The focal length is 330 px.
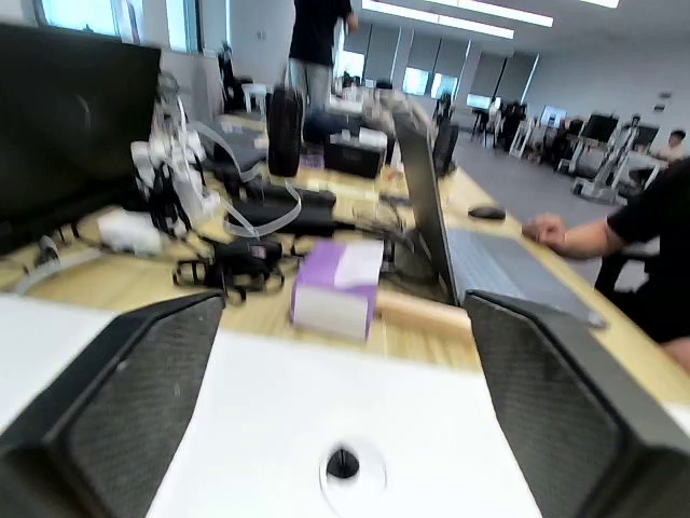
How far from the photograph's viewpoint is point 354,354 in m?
0.364

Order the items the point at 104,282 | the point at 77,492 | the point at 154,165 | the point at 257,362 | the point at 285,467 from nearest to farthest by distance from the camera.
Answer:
the point at 77,492, the point at 285,467, the point at 257,362, the point at 104,282, the point at 154,165

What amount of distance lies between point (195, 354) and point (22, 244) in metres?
0.544

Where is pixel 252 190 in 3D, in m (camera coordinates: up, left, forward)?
(0.195, 0.202, 0.723)

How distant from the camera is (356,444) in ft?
0.884

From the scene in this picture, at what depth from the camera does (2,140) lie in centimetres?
37.5

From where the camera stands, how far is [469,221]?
2.866 feet

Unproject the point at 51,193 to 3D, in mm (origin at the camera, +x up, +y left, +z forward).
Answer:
(127, 436, 485)

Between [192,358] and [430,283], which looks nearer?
[192,358]

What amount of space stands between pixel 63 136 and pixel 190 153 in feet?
0.578

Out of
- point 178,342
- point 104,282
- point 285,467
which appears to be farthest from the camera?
point 104,282

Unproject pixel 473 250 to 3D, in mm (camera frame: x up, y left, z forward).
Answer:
(58, -271, 682)

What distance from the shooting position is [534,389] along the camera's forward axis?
6.8cm

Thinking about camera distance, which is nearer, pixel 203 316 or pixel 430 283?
pixel 203 316

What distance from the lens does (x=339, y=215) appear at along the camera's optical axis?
76.4cm

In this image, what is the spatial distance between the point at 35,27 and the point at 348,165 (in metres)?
0.859

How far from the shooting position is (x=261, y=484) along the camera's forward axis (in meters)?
0.233

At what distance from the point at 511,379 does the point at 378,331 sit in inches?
13.51

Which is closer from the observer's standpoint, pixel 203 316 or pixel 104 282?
pixel 203 316

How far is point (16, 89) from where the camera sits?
0.362 metres

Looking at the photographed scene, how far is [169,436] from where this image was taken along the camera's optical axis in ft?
0.247

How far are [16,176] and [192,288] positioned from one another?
0.263 metres

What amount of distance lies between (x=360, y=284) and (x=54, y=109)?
18.21 inches
